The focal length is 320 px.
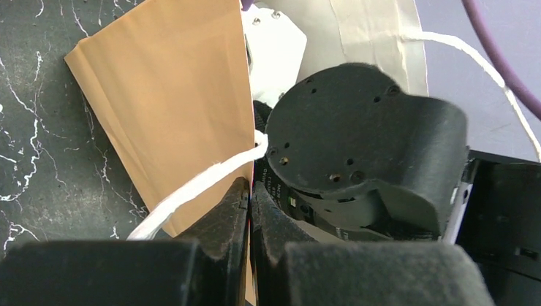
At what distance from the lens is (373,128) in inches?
4.51

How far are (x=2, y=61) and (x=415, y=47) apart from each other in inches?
12.90

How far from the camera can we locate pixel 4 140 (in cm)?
26.5

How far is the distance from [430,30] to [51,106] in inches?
26.57

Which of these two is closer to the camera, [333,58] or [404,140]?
[404,140]

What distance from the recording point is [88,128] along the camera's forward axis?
310 mm

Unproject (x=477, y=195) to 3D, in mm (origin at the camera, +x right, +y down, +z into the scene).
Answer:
(99, 20, 156)

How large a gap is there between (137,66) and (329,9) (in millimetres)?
131

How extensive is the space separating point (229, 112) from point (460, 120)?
0.09m

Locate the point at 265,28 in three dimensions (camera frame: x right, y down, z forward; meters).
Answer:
(-0.003, -0.081, 0.202)

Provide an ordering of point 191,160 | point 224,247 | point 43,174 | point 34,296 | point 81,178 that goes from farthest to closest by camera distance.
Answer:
point 81,178 > point 43,174 > point 191,160 > point 224,247 > point 34,296

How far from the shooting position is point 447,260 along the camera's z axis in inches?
1.32

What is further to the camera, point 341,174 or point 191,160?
point 191,160

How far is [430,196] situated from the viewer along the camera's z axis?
0.347 ft

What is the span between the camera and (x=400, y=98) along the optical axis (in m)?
0.11

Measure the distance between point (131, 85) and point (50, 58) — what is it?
14.9 centimetres

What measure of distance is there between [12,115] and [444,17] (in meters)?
0.71

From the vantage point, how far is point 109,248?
32 mm

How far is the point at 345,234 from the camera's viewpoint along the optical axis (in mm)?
173

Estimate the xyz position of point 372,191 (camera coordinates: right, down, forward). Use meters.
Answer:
(0.037, 0.014, 0.119)

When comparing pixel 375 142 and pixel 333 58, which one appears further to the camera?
pixel 333 58

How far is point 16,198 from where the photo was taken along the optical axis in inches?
10.84

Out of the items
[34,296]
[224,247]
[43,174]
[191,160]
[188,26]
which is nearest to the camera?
[34,296]
